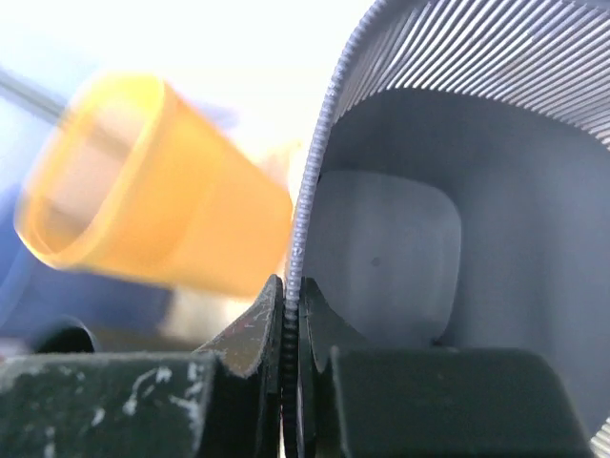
Checking: how far is the spot at (480, 216) from the spot at (156, 203), in cm? Leave out the unit.
=> 31
How much larger is the depth of the spot at (472, 173) than that of the spot at (65, 370), in cm? Leave out the unit.
=> 22
Which one is more distant from the lens: the spot at (400, 259) or the spot at (156, 203)?
=> spot at (156, 203)
Say how far the spot at (65, 370) is from the spot at (472, 173). [cm] Leave out the unit.
=> 27
The spot at (111, 148) or the spot at (498, 235): which one is farther away from the camera?
=> spot at (111, 148)
Q: distance between the spot at (400, 259) and the spot at (498, 235), in cm? Leave out the unit.
=> 7
Say the depth of the spot at (480, 216). [cm] Leave out the unit.
=> 26
